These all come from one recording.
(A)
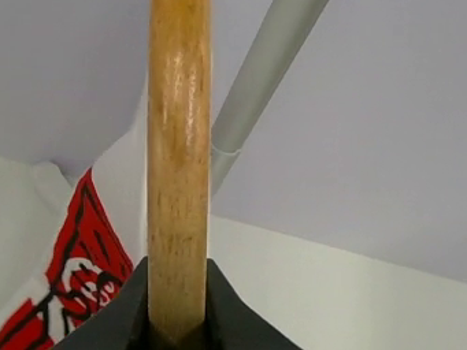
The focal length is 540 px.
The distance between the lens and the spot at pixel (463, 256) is 68 centimetres.
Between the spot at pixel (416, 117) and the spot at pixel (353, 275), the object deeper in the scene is the spot at pixel (353, 275).
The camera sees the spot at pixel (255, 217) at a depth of 65 centimetres.
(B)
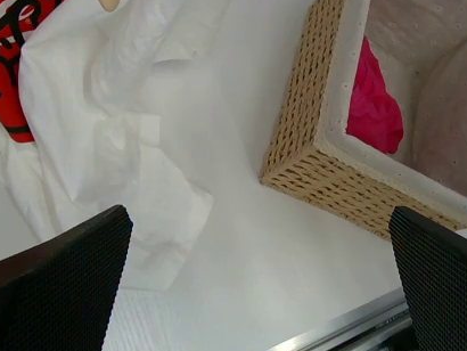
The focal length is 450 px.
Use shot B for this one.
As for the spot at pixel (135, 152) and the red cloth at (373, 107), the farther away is the red cloth at (373, 107).
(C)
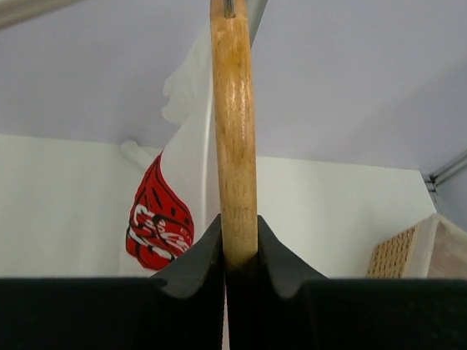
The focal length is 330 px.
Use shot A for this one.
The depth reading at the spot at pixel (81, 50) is 45 centimetres.
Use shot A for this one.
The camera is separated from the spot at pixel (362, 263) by 70 centimetres.
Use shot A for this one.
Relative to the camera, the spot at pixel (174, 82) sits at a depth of 9 centimetres.
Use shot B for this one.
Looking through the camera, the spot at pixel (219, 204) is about 56 centimetres away.
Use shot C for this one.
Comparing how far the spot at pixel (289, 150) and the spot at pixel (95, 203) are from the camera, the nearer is the spot at pixel (95, 203).
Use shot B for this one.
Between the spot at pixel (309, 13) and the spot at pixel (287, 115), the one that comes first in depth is the spot at pixel (287, 115).
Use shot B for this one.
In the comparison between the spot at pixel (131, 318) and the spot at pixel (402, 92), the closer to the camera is the spot at pixel (131, 318).
